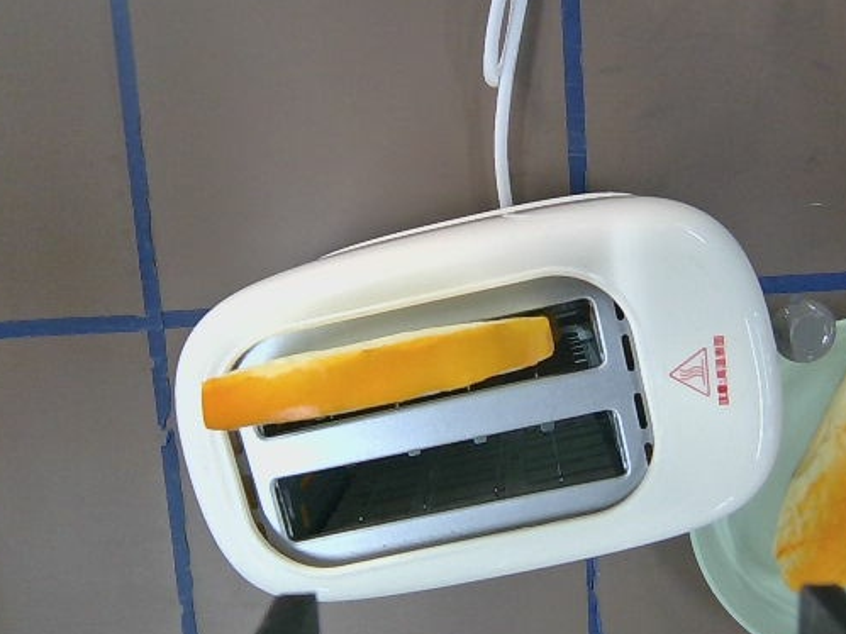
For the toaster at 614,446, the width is 13.3 cm.
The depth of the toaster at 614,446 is 30.2 cm.
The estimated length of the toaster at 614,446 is 22.0 cm.
